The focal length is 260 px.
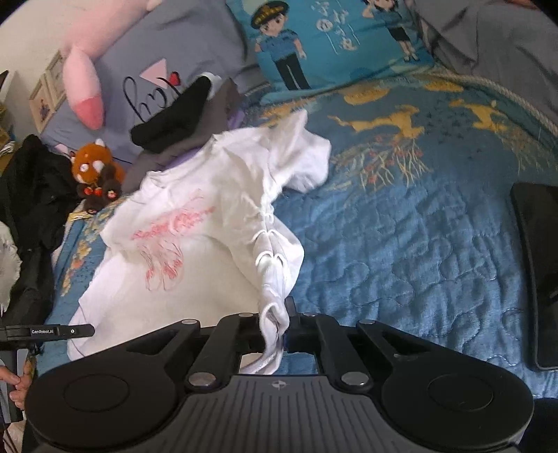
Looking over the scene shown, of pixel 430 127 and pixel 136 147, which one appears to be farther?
pixel 136 147

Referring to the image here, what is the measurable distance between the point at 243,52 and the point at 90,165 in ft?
1.820

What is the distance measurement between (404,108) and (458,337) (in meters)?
0.322

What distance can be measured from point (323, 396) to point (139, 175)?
52.9 cm

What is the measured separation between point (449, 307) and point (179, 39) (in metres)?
0.813

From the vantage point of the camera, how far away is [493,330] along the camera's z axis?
12.1 cm

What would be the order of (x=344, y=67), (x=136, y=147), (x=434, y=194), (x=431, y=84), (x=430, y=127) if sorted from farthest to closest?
1. (x=136, y=147)
2. (x=344, y=67)
3. (x=431, y=84)
4. (x=430, y=127)
5. (x=434, y=194)

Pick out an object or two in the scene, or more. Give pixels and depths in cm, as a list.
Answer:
- red panda plush [96,167]: 62.6 cm

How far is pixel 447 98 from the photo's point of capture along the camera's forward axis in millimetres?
294

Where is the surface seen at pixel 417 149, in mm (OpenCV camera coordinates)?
(152, -104, 248)

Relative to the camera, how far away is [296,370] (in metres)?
0.169

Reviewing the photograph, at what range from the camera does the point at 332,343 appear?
73 mm

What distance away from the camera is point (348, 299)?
186 millimetres

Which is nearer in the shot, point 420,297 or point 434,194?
point 420,297

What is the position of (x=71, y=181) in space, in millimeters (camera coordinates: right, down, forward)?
(-798, -233, 732)

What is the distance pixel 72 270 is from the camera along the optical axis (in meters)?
0.528

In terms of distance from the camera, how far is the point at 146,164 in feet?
1.458

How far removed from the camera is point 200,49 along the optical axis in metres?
0.533
